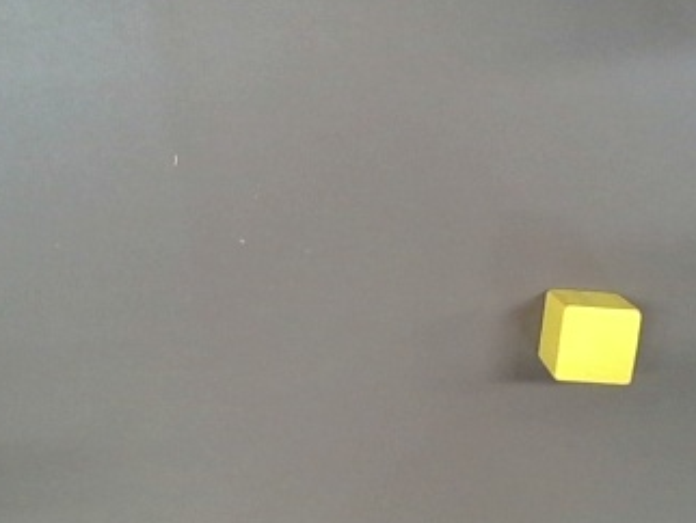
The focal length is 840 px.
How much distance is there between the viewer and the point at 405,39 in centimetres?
52.7

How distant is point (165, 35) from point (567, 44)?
0.251m

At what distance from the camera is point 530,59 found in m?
0.528

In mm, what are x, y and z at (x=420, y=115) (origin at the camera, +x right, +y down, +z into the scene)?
(46, -93, 536)

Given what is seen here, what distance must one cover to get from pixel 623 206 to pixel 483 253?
0.096 meters

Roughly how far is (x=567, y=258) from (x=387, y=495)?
0.680 feet

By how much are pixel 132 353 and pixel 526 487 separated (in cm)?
28.9

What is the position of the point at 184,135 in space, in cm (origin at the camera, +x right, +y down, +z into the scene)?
(-10.4, -8.1, 53.9)

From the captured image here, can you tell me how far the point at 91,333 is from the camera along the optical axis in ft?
1.853

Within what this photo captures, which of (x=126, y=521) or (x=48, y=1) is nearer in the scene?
(x=48, y=1)

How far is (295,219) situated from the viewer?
54.9 centimetres

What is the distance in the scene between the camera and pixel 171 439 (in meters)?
0.579

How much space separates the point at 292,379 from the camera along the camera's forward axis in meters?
0.570

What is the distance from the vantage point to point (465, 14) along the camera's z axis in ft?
1.718

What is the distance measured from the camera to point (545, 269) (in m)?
0.554

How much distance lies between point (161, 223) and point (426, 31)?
21.0 cm

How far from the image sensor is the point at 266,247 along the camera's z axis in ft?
1.813

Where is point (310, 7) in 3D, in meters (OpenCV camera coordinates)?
(-0.023, -0.157, 0.524)

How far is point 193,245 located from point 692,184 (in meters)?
0.328
